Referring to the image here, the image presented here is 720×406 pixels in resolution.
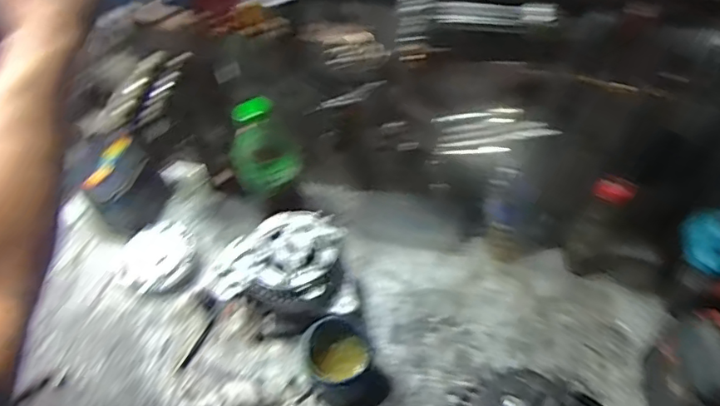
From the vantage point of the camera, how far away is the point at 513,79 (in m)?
0.674

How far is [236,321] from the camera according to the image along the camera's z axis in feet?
2.567

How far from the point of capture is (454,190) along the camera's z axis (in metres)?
0.808

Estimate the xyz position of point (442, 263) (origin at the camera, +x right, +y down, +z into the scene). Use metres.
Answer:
(0.127, 0.092, 0.827)

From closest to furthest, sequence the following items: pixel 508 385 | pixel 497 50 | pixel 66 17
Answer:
pixel 66 17
pixel 508 385
pixel 497 50

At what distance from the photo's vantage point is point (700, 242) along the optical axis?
27.31 inches

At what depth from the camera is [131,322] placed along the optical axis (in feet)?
2.573

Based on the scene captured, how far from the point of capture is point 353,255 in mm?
842

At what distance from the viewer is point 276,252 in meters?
0.702

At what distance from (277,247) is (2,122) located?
1.141 feet

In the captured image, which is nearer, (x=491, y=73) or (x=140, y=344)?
(x=491, y=73)

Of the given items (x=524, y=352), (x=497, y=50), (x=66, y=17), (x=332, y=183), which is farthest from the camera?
(x=332, y=183)

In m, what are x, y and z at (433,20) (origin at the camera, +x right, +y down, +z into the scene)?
(0.079, -0.196, 0.579)

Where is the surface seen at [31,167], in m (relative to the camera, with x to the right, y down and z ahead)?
(-0.261, -0.028, 0.428)

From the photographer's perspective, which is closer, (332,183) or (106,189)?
(106,189)

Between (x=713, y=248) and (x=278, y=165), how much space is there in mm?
567

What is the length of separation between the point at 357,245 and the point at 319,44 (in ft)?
1.113

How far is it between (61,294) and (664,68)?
34.17 inches

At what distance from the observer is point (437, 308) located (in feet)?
2.597

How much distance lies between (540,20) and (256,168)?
0.383m

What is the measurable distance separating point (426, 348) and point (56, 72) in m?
0.556

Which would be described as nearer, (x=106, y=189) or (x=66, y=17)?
(x=66, y=17)

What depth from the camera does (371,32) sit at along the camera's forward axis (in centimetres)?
62.1
